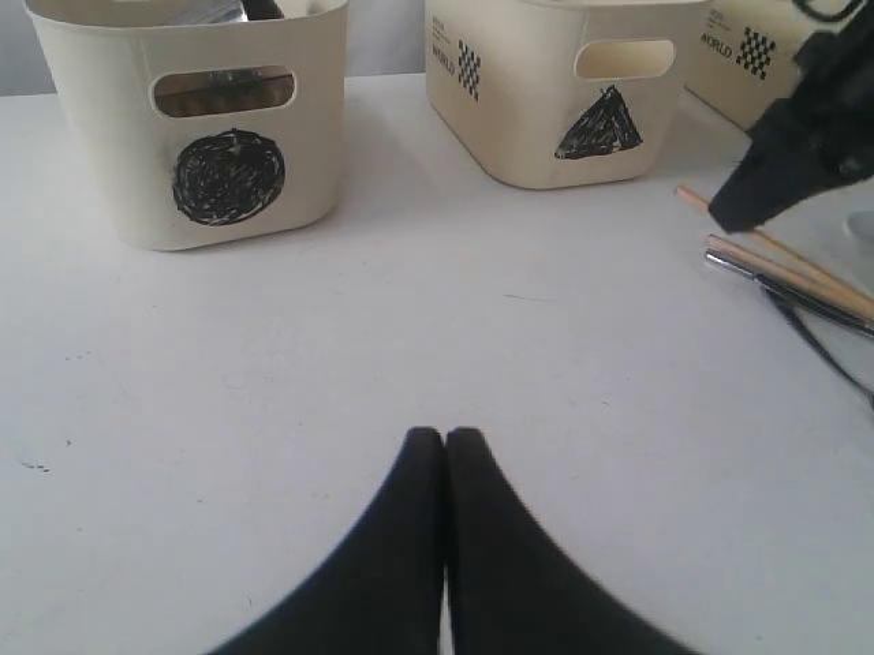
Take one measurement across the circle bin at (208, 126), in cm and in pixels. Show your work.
True size ≈ 15.0 cm
Edge pixels: (71, 124), (342, 124)
Apparent size = 342 - 71 = 271 px
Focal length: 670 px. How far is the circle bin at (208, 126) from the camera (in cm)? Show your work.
Depth = focal length * true size / apparent size = 670 * 15.0 / 271 = 37.1 cm
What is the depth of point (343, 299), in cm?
40.2
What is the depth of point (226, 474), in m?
0.292
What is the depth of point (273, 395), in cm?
33.3
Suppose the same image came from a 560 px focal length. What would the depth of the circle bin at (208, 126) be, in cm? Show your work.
Depth = focal length * true size / apparent size = 560 * 15.0 / 271 = 31.0 cm
